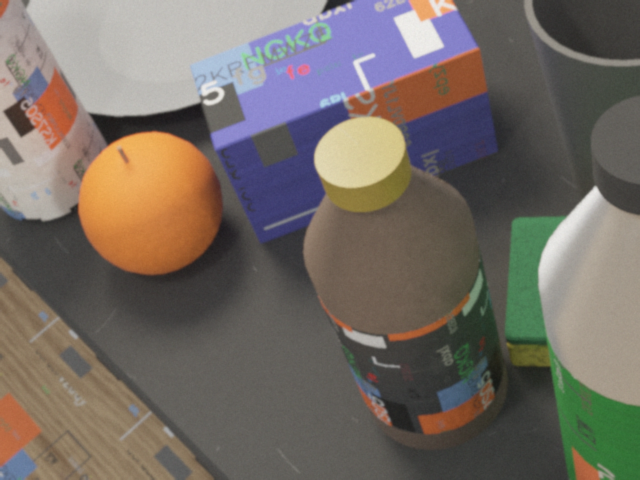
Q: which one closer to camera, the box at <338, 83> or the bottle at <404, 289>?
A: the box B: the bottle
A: B
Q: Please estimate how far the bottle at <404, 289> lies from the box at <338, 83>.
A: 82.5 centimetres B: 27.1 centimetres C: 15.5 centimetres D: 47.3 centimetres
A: C
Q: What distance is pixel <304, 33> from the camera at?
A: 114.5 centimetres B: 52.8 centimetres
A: B
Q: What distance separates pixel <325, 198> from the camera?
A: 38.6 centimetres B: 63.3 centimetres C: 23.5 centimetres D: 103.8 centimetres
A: A
